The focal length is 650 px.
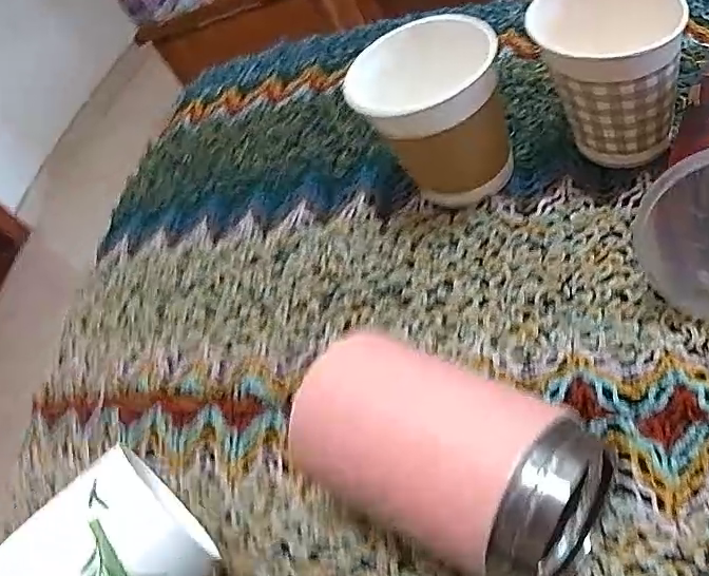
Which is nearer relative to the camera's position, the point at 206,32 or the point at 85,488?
the point at 85,488

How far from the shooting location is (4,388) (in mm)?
1698

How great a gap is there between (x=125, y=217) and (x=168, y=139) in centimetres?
8.2

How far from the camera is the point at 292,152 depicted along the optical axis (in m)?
0.432

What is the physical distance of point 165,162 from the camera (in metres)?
0.508

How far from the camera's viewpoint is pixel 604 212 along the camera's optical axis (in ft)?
0.973

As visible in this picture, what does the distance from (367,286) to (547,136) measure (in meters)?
0.129

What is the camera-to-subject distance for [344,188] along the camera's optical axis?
15.34 inches

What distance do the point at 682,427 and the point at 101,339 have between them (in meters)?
0.354

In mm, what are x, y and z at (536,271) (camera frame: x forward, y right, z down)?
(291, 82, -8)

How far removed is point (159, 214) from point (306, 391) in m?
0.290

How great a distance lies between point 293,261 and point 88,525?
0.215 meters

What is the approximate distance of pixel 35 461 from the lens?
38.6 cm

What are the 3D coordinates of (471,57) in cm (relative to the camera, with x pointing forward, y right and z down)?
(28.1, 4.7, -10.6)

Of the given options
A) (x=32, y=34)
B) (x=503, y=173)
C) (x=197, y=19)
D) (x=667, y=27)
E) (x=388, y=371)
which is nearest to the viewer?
(x=388, y=371)

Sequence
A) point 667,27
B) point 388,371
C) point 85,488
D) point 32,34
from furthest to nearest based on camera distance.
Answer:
point 32,34
point 667,27
point 388,371
point 85,488

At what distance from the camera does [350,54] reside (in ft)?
1.609

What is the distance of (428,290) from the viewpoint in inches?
12.29

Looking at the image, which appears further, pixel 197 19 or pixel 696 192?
pixel 197 19

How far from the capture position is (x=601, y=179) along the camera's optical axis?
31.2 centimetres

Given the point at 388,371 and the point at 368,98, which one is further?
the point at 368,98

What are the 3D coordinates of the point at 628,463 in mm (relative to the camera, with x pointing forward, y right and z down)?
(221, 102, 65)

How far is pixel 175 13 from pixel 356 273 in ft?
4.078
